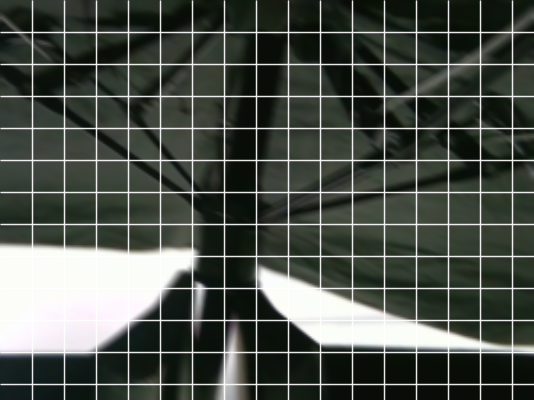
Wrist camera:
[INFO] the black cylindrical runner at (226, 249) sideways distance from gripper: right by 0.4 centimeters
